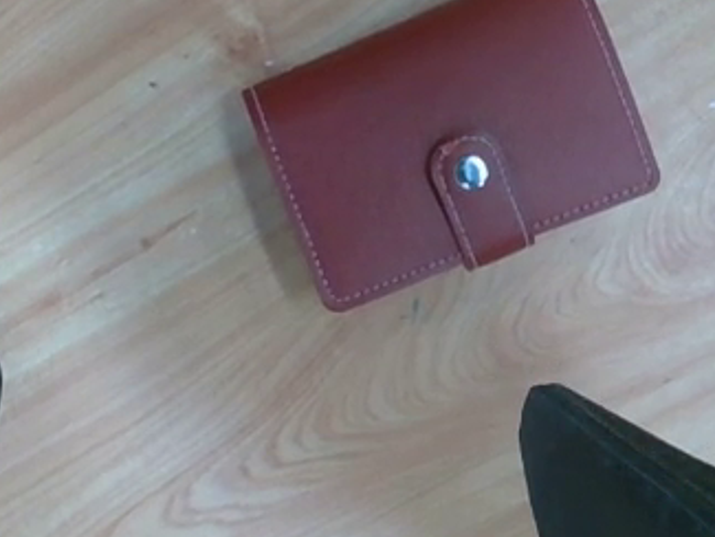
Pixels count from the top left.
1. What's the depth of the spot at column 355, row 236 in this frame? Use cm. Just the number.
27.9
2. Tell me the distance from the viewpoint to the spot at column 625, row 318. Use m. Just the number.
0.311
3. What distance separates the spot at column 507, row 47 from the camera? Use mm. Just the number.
278
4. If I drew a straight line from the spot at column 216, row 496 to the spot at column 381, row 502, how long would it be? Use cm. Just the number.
5.4
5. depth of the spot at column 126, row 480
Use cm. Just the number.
30.8
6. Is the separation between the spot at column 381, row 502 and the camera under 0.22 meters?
no
